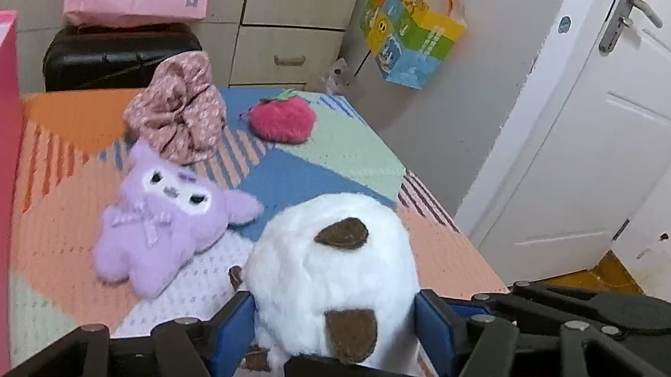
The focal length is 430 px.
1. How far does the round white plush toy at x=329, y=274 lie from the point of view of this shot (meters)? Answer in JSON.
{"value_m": 0.144}
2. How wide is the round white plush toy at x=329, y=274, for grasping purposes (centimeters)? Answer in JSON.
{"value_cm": 6.6}
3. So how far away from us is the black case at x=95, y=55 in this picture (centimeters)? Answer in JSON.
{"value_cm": 73.5}
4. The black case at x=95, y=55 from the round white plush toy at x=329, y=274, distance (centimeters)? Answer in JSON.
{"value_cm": 81.8}
